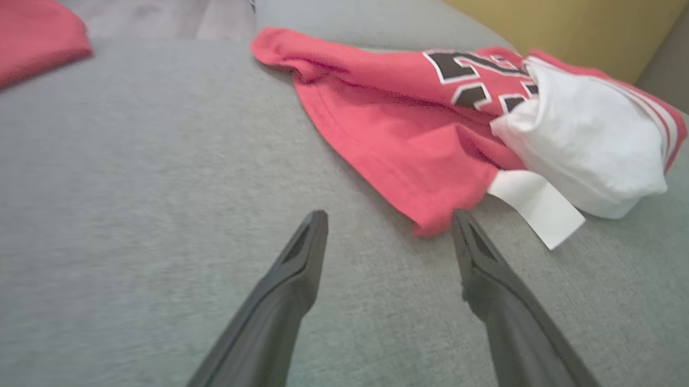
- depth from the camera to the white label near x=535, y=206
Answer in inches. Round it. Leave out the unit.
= 7
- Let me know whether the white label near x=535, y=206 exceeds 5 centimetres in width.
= No
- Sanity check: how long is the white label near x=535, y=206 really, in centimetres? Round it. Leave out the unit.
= 5
